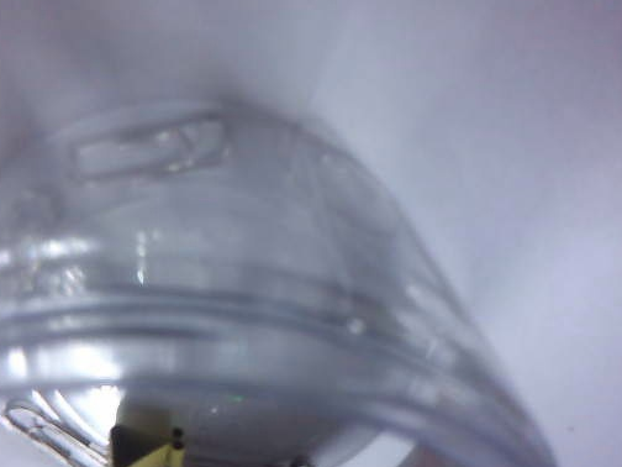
Operator: Judging by depth only, is point (x=95, y=63) nearer to the viewer than point (x=68, y=405)? True or false?
Robot: true
Operator: Judging by depth only, is point (x=140, y=59) nearer to the viewer than point (x=548, y=214)? True or false?
Robot: true
Operator: Judging by depth only, is point (x=486, y=251) nearer to the viewer than point (x=177, y=48)? True or false?
Robot: false
